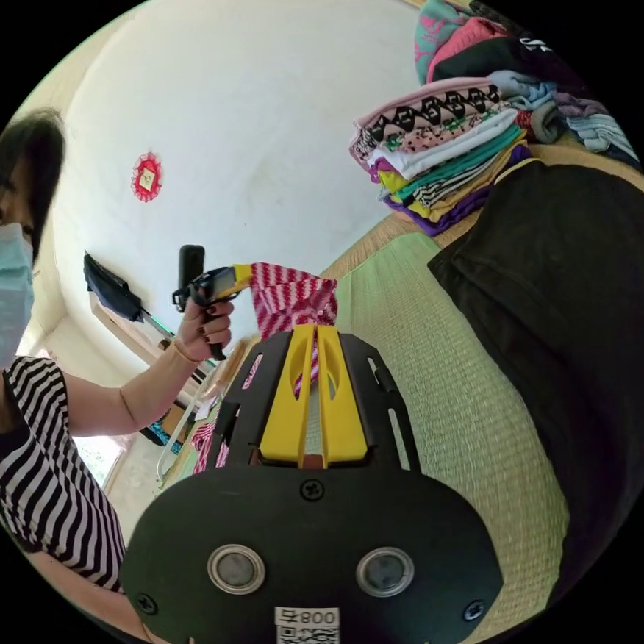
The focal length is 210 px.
Could you tell me how far apart pixel [444, 352] and pixel [270, 437] really are (cm)?
Roughly 14.9 centimeters
Checking: how far is pixel [278, 381] from my camera right now (cm)?
Roughly 8.1 centimeters
Out of pixel [420, 259] and pixel [253, 427], which is closer in?
Pixel [253, 427]
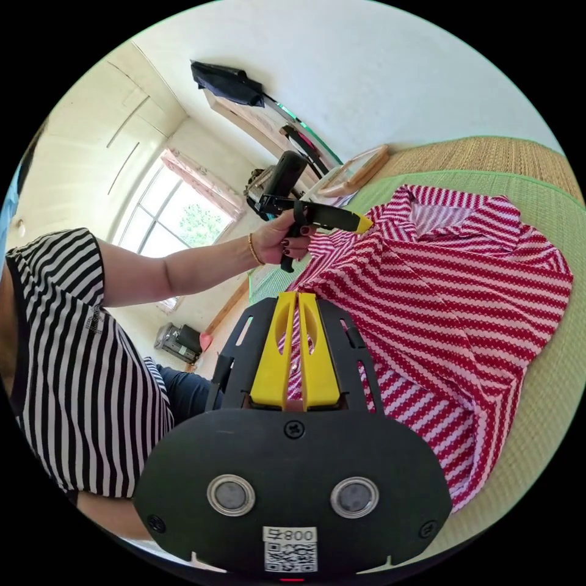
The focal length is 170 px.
Could you tell me how far apart pixel [281, 252] and pixel [201, 213] really are (cm)?
Roughly 258.8 centimeters
Checking: how far is pixel [217, 221] from my camera right now (cm)?
Roughly 222.2 centimeters
Out of pixel [189, 339] and pixel [387, 378], which is closer in?
Pixel [387, 378]
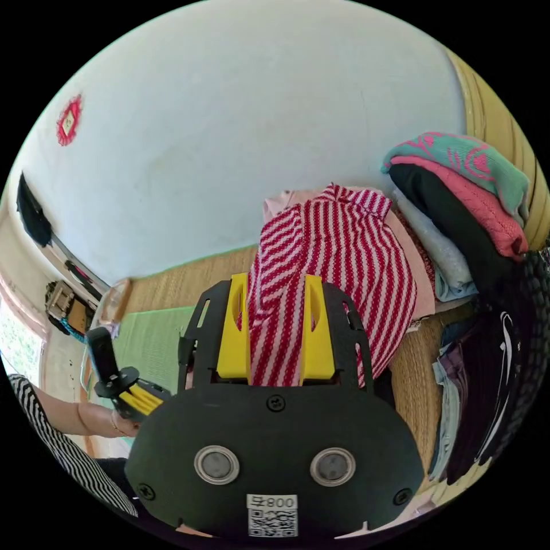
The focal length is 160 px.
Checking: how far is pixel [330, 397] from my camera right now (cm)?
Roughly 4.5 centimeters
